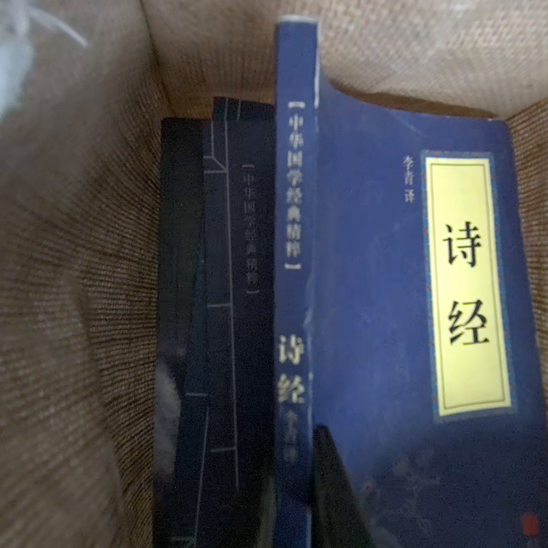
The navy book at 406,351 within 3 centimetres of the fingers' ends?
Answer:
no
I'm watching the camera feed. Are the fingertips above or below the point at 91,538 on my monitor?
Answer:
above
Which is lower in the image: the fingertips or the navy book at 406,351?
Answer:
the fingertips
